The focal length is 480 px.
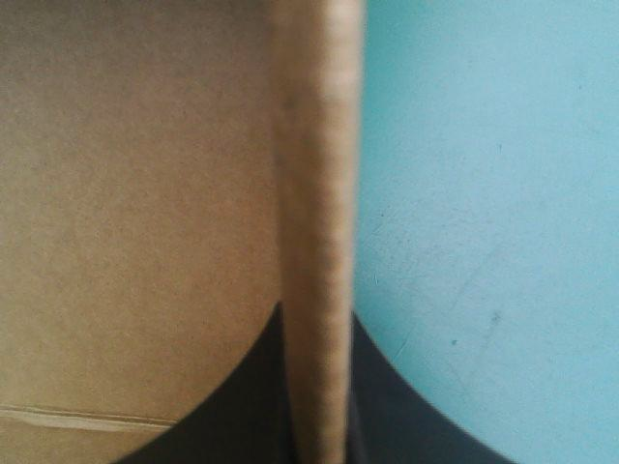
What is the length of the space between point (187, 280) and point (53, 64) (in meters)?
0.101

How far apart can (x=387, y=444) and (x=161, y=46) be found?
0.166 m

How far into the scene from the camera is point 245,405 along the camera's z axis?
75 millimetres

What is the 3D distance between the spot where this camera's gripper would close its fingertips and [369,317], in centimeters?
27.7

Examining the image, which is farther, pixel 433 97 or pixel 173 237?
pixel 433 97

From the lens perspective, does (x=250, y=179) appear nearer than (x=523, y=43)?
Yes

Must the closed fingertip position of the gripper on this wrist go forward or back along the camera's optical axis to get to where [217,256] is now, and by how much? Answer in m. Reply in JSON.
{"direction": "forward", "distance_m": 0.074}

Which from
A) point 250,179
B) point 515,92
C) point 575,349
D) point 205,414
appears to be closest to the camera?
point 205,414

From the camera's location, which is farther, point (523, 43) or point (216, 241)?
point (523, 43)

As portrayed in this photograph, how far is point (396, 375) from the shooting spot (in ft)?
0.276

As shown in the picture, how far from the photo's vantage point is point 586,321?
35.9 centimetres

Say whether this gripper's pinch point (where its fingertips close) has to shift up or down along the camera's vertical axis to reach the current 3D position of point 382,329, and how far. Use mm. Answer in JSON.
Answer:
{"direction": "down", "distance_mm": 64}

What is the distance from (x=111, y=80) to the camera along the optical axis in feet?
0.619

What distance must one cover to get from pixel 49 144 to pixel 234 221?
3.20 inches

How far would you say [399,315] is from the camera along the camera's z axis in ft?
1.266

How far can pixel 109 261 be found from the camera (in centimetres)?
20.2

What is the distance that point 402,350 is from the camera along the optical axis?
37.6cm

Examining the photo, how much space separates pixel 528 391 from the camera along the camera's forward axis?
1.151 feet

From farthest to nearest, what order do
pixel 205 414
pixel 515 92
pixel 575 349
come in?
pixel 515 92, pixel 575 349, pixel 205 414

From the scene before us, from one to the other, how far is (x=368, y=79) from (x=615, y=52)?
0.217 m

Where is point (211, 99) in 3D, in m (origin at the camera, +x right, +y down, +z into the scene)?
(-0.038, -0.043, 0.186)

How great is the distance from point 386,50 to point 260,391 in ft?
1.455

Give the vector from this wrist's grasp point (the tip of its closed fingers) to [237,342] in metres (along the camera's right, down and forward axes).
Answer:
(-0.031, 0.024, 0.078)

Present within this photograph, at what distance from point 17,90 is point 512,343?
35.2 cm

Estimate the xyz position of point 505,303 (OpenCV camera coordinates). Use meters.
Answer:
(0.153, 0.073, 0.374)

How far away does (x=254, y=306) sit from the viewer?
0.197m

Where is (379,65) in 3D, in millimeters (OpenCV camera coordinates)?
(69, -141, 468)
